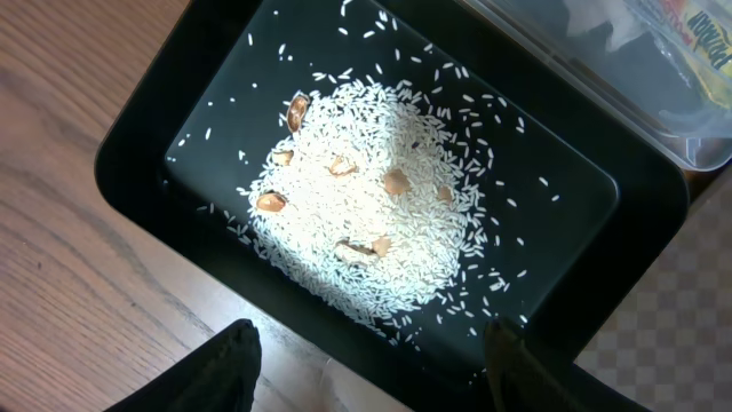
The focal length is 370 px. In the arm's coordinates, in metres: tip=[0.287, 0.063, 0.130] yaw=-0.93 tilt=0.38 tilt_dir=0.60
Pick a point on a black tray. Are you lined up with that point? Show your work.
Black tray: pixel (598, 234)
Spot straight below the gripper: (364, 243)
Offset right in the picture ≈ 0.147 m
Offset up in the picture ≈ 0.006 m
Picture right, in the arm's axes = (cos(yaw), sin(yaw)) = (cos(-0.93), sin(-0.93)) = (0.598, -0.802)
Picture up, in the arm's axes = (-sin(yaw), cos(yaw)) = (0.802, 0.598)
Move = offset right × picture right + offset up × picture up = 0.147 × (0.598, -0.802) + 0.006 × (0.802, 0.598) = (0.093, -0.114) m
Target = tip + move = (0.287, 0.063) + (0.093, -0.114) = (0.380, -0.051) m
Length of the move = √(0.093² + (-0.114)²) = 0.147 m
Lined up (within 0.02 m)? 0.147 ≥ 0.02, so no
